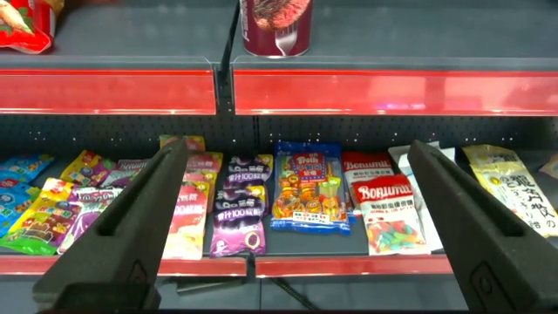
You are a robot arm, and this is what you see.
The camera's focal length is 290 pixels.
* **depth to point 200,133:** 72.0 centimeters
* **depth to point 501,102:** 26.3 centimeters
* **depth to point 5,226:** 65.9 centimeters
* **depth to point 84,19:** 33.2 centimeters
* **depth to point 216,60:** 26.1 centimeters
* **depth to point 285,72:** 25.3 centimeters
* **point 309,139 depth estimate:** 73.4 centimeters
